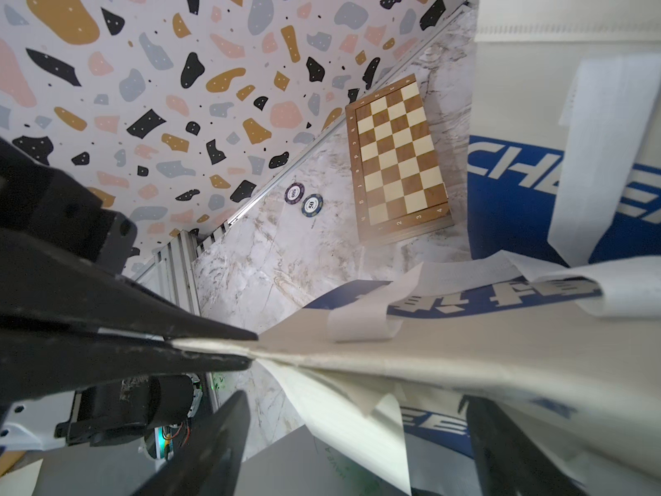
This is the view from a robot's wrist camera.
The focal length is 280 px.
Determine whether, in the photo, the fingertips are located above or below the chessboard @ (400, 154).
below
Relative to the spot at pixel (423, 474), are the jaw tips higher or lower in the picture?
higher
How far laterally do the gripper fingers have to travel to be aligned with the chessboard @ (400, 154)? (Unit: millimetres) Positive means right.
+55
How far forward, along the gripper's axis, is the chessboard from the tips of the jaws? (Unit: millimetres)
334
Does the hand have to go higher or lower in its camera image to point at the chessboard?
up
